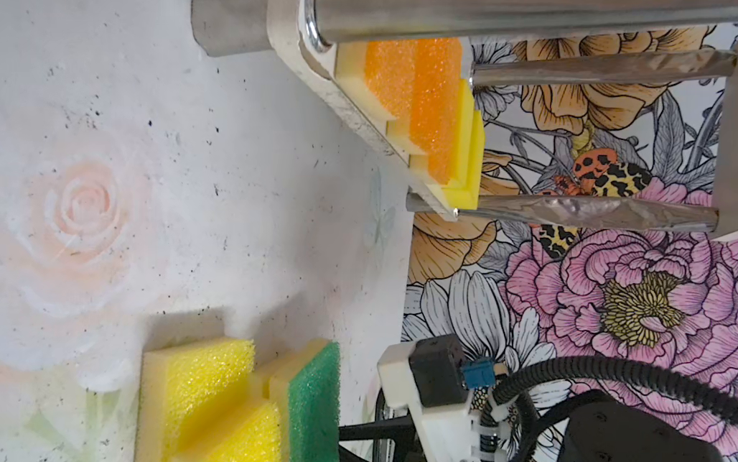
**If you stretched a string from the spot at pixel <24, 276> straight to the spot at pixel <516, 96>, how long would it be (centimetres)? Roughly is fine.**
74 centimeters or so.

**If you stretched a string from the spot at pixel <353, 7> straight to the spot at pixel <460, 440>, how long would it be (centimetres)? Roughly is fine.**
22 centimeters or so.

**If you stretched a string from the spot at pixel <611, 144> straight to the spot at pixel <96, 147>, how long would it be (centimetres)? Roughly is fine.**
71 centimeters or so.

**Estimate the extra distance from the camera to the spot at pixel <460, 440> compared with the spot at pixel <96, 147>. Measure in centimetres. Roughly is fine.**
Depth difference is 10 centimeters.

**Estimate the distance between the camera and the spot at pixel <516, 96>. Measure in centimetres. Roughly is fine.**
Around 78 centimeters.

**How much distance separates the camera from the spot at pixel <353, 7> (centimetres)? Roughly is fine.**
The camera is 21 centimeters from the spot at pixel <353, 7>.

